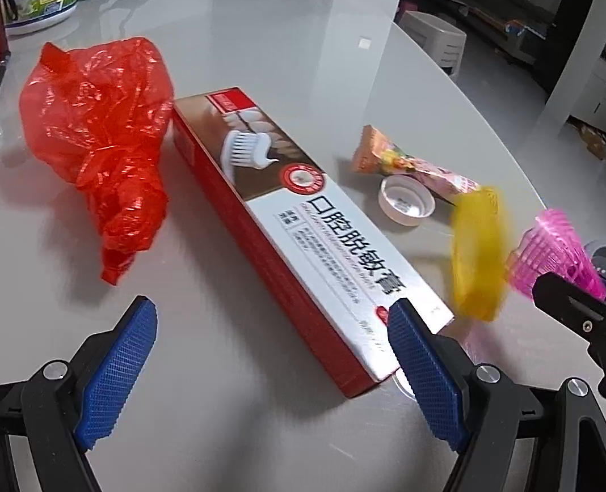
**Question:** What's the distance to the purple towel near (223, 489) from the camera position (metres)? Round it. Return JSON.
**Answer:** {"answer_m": null}

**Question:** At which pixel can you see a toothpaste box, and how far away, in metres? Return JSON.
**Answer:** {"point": [301, 227], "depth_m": 0.16}

